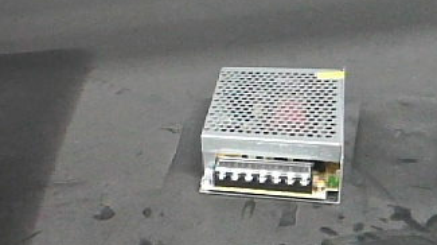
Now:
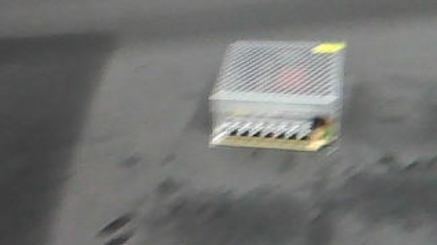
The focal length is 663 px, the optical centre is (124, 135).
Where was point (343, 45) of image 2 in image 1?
[347, 69]
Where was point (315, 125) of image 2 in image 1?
[318, 170]
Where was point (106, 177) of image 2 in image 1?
[77, 235]
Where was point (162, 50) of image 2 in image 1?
[142, 71]
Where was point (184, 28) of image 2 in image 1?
[168, 45]
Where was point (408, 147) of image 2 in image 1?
[425, 197]
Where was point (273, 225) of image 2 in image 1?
out of view
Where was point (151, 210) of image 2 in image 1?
out of view
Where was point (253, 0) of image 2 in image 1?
[243, 10]
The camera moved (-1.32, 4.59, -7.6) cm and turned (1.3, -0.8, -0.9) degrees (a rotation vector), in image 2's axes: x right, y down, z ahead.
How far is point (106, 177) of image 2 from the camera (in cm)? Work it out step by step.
Match in image 1: (77, 235)
Lens distortion: small
Corrected for the turn = (77, 235) rotated by (-1.3, 0.8, 0.9) degrees = (84, 250)
Disparity in y = 250 - 177 = 73 px
Pixels from centre = 250 - 135 = 115 px
Depth = (focal length × move down - pixels from centre × move ahead) / disparity = (663 × 4.59 - 115 × (-7.6)) / 73 = (3043.17 - (-874)) / 73 = 3917.17 / 73 = 53.7 cm
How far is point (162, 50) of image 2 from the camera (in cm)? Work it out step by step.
Match in image 1: (142, 71)
Lens distortion: small
Corrected for the turn = (142, 71) rotated by (-1.3, 0.8, 0.9) degrees = (152, 86)
Disparity in y = 86 - 50 = 36 px
Pixels from centre = 86 - 135 = -49 px
Depth = (focal length × move down - pixels from centre × move ahead) / disparity = (663 × 4.59 - (-49) × (-7.6)) / 36 = (3043.17 - 372.4) / 36 = 2670.77 / 36 = 74.2 cm
